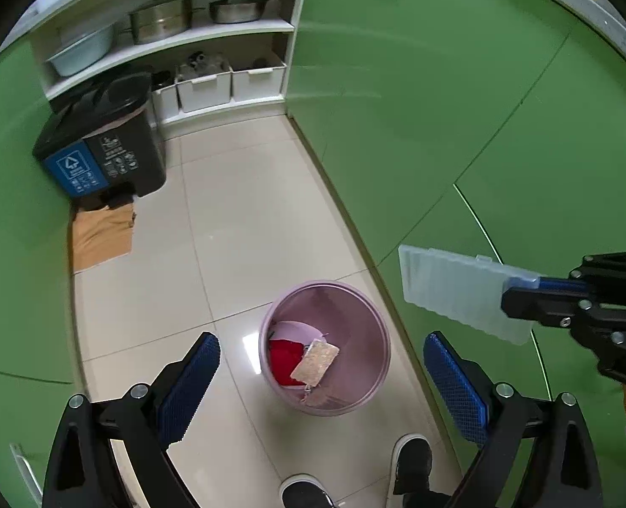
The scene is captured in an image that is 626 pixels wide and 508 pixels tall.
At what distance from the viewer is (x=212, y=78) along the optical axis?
0.73m

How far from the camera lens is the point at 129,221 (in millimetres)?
690

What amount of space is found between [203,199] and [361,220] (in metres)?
0.49

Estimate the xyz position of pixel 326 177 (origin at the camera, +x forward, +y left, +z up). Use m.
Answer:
(0.887, -0.045, 0.267)

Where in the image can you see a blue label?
[76, 169]

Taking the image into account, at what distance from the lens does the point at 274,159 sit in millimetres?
889

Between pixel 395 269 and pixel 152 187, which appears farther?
pixel 152 187

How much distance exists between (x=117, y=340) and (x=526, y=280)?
0.82m

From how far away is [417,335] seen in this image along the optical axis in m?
0.59

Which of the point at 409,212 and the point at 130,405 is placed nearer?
the point at 130,405

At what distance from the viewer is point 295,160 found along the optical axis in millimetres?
904

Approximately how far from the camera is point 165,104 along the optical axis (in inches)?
29.12

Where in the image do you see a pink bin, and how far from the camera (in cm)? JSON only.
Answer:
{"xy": [362, 309], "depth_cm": 42.9}

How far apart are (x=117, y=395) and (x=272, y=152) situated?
0.94 m

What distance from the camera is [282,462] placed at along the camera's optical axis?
0.49 meters

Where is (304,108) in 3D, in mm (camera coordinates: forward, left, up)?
(801, 31, 506)

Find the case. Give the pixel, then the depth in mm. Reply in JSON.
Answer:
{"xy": [455, 294], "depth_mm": 148}

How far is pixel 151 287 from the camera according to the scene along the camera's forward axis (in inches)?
24.68

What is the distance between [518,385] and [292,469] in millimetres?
549

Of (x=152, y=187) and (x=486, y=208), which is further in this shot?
(x=152, y=187)
